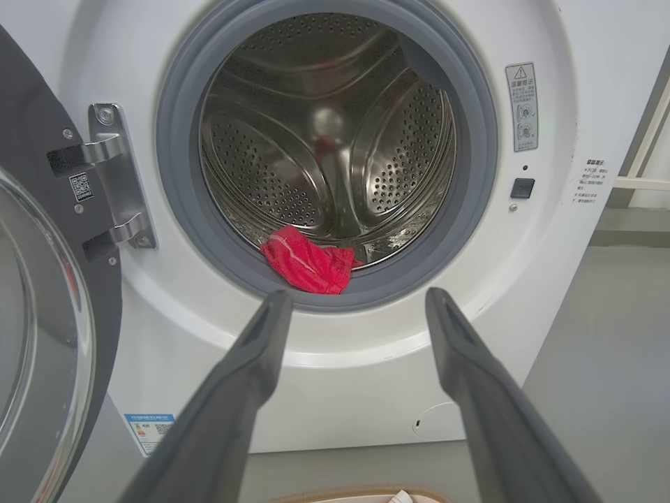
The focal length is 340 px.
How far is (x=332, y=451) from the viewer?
533 mm

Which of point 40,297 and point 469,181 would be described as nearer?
point 40,297

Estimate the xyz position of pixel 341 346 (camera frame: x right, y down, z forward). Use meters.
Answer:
(0.010, 0.120, 0.432)

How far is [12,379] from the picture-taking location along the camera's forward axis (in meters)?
0.227

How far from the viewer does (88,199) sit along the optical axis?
10.50 inches

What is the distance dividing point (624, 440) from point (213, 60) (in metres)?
0.798

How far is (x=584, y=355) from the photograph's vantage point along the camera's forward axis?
704mm

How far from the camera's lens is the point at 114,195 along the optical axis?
11.87 inches

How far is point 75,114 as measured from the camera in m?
0.271

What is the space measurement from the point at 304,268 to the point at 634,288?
1034mm

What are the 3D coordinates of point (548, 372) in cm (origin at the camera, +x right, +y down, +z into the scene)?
(43.7, 24.7, 66.4)

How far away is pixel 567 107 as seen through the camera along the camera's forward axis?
0.282 m

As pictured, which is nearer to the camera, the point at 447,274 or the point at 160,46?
the point at 160,46

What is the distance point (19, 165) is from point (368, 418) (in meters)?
0.468

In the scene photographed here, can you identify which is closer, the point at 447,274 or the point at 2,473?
the point at 2,473

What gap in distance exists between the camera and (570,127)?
0.947ft

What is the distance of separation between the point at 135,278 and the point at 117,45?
0.696 ft
